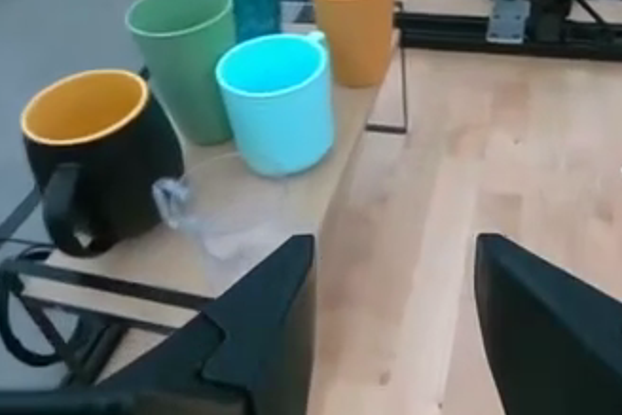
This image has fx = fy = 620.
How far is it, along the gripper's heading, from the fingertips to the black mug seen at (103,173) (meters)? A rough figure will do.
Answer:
~0.28 m
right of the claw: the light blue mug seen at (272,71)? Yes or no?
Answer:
no
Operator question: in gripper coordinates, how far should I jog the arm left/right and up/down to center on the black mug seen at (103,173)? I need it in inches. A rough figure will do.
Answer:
left: 7 in, down: 4 in
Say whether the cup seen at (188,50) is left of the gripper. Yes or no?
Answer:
yes
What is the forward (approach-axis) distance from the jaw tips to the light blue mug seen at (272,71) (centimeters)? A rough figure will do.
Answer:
~40 cm
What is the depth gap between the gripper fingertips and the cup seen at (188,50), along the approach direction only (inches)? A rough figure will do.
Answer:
~15 in
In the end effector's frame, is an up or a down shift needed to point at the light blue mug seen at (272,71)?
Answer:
down
